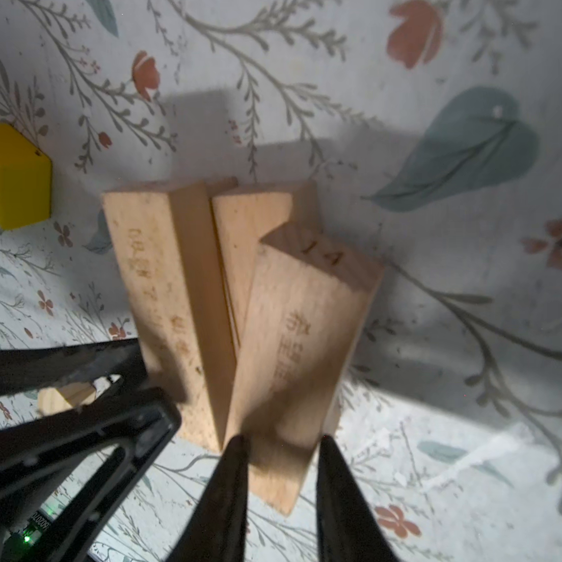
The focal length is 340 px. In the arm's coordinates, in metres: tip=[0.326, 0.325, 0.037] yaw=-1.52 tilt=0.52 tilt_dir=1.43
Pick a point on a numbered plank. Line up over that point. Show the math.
Numbered plank: at (315, 282)
Spot straight below the gripper: (278, 454)
Offset right in the image ≈ 0.012 m
Offset up in the image ≈ 0.052 m
Image right, in the arm's axes = (cos(yaw), sin(yaw)) = (cos(-1.52), sin(-1.52)) = (0.051, -0.999)
Image up, in the arm's axes = (-sin(yaw), cos(yaw)) = (0.999, 0.051)
Move = offset right × image right + offset up × image up = 0.012 × (0.051, -0.999) + 0.052 × (0.999, 0.051) = (0.053, -0.009) m
Target = tip + move = (0.326, 0.325) + (0.053, -0.009) = (0.379, 0.316) m
Distance to move = √(0.053² + (-0.009)²) = 0.054 m
Lined up already (within 0.02 m)? 0.054 ≥ 0.02, so no
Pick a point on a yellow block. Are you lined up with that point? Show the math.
Yellow block: at (5, 169)
Spot straight below the gripper: (278, 454)
Offset right in the image ≈ -0.119 m
Offset up in the image ≈ 0.063 m
Image right, in the arm's axes = (cos(yaw), sin(yaw)) = (cos(-1.52), sin(-1.52)) = (0.051, -0.999)
Image up, in the arm's axes = (-sin(yaw), cos(yaw)) = (0.999, 0.051)
Move = offset right × image right + offset up × image up = -0.119 × (0.051, -0.999) + 0.063 × (0.999, 0.051) = (0.057, 0.122) m
Target = tip + move = (0.326, 0.325) + (0.057, 0.122) = (0.383, 0.447) m
Distance to move = √(0.057² + 0.122²) = 0.135 m
Lined up (within 0.02 m)? 0.135 ≥ 0.02, so no
